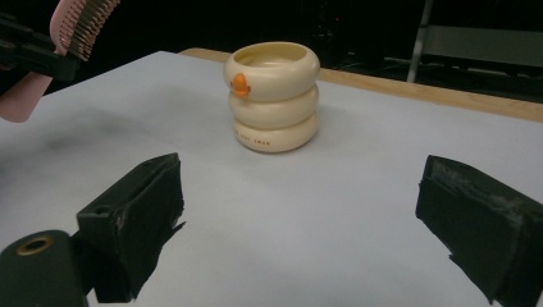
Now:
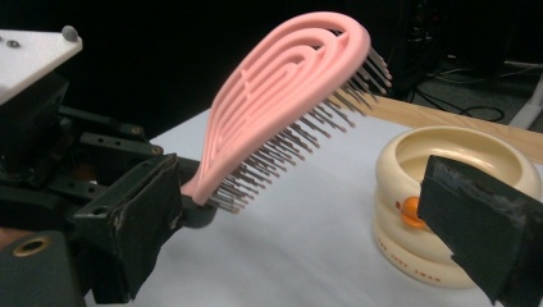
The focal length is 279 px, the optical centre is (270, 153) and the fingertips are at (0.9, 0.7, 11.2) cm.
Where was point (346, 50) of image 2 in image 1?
out of view
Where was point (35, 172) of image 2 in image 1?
out of view
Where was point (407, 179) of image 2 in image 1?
[238, 66]
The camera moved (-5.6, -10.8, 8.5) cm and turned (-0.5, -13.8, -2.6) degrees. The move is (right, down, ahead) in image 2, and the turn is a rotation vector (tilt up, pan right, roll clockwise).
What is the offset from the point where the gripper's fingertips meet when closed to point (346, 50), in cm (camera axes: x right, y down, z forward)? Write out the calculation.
Match in image 1: out of view, so can't triangulate
Depth by eye ~ 9.8 cm
Right of the camera = (x - centre x) * depth / focal length = (346 - 270) * 9.8 / 279 = 2.7 cm
Down from the camera = (y - centre y) * depth / focal length = (50 - 153) * 9.8 / 279 = -3.6 cm
From the fingertips = (right, down, depth) - fingertips = (2.7, -3.6, 9.8) - (0.9, 0.7, 11.2) = (1.8, -4.3, -1.4) cm
Would the fingertips close on that exact spot? no
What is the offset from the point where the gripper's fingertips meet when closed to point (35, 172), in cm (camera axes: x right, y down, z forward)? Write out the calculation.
Match in image 1: out of view, so can't triangulate
Depth by eye ~ 14.0 cm
Right of the camera = (x - centre x) * depth / focal length = (35 - 270) * 14.0 / 279 = -11.8 cm
Down from the camera = (y - centre y) * depth / focal length = (172 - 153) * 14.0 / 279 = 1.0 cm
From the fingertips = (right, down, depth) - fingertips = (-11.8, 1.0, 14.0) - (0.9, 0.7, 11.2) = (-12.7, 0.3, 2.8) cm
Would the fingertips close on that exact spot? no
